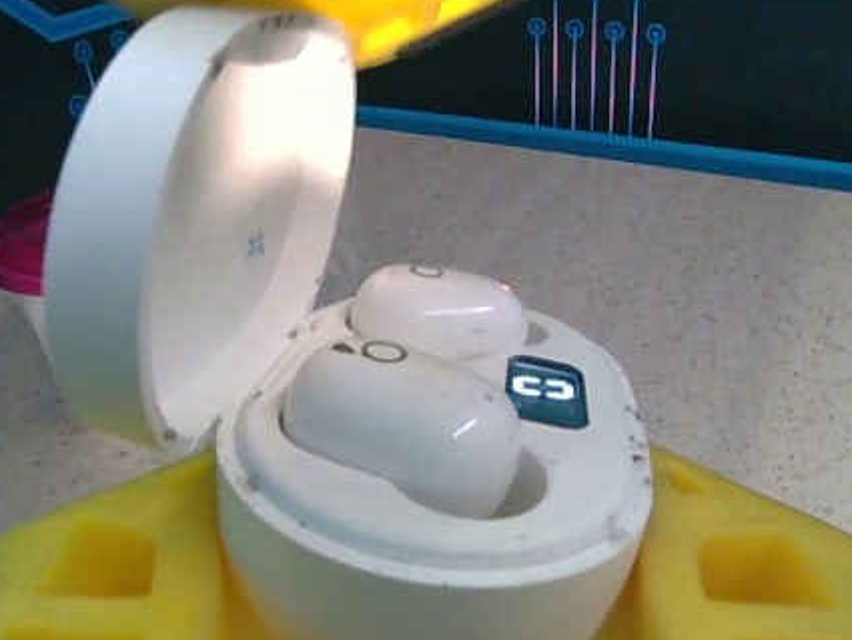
Taking depth into account, what's the distance between the charging case seen at (199,189) and the glossy white earbud seen at (405,416)? (in cm) Format: JSON
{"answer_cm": 3.1}
How long do you think the glossy white earbud seen at (405,416) is? (in cm) Format: JSON
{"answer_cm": 2.0}
